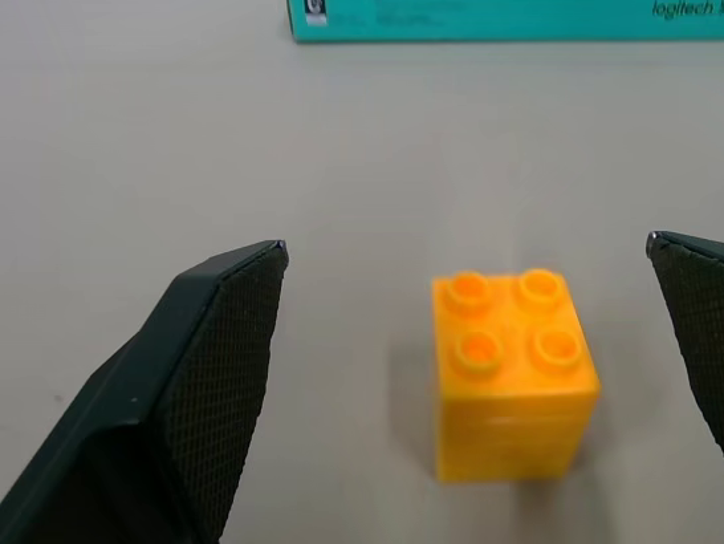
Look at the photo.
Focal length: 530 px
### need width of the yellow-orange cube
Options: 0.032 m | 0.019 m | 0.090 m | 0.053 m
0.032 m

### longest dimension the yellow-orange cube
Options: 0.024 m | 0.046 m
0.046 m

